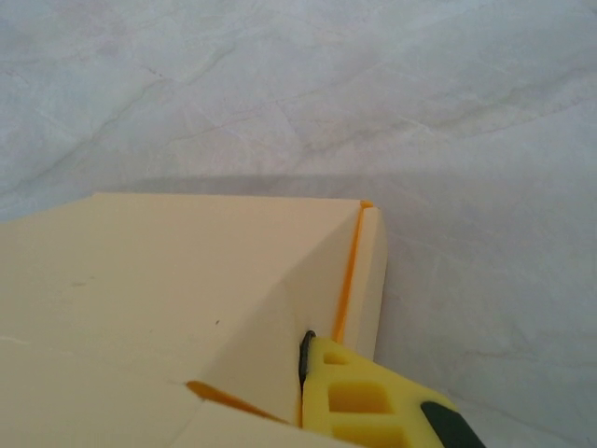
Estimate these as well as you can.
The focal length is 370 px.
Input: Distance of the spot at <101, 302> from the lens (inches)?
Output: roughly 3.4 inches
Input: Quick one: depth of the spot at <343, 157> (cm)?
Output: roughly 19.0 centimeters
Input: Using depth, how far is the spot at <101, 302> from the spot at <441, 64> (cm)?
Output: roughly 19.0 centimeters
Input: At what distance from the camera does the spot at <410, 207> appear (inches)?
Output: roughly 6.6 inches
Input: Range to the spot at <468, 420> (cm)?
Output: roughly 5.6 centimeters
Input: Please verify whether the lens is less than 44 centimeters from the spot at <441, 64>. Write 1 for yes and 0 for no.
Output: 1
